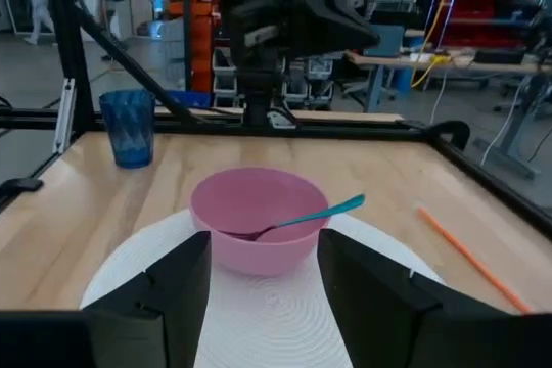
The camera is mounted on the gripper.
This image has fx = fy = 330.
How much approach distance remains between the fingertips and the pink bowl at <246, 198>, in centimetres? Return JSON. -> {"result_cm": 28.7}
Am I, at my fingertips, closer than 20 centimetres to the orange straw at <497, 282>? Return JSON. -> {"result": false}
